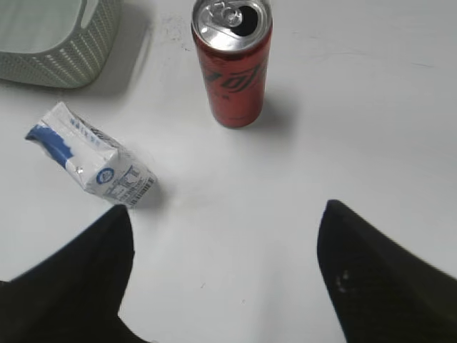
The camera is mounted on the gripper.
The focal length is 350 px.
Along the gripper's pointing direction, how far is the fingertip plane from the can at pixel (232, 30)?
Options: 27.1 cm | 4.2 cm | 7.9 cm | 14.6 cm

14.6 cm

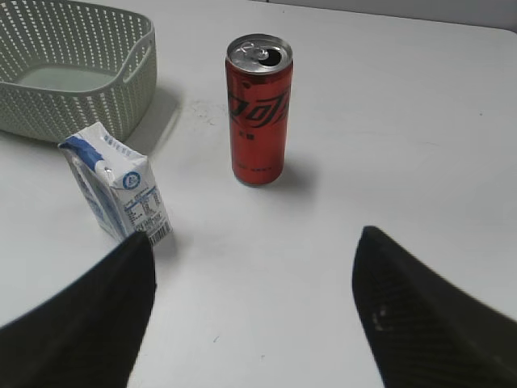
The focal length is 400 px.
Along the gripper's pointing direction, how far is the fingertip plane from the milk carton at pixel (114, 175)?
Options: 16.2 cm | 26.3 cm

16.2 cm

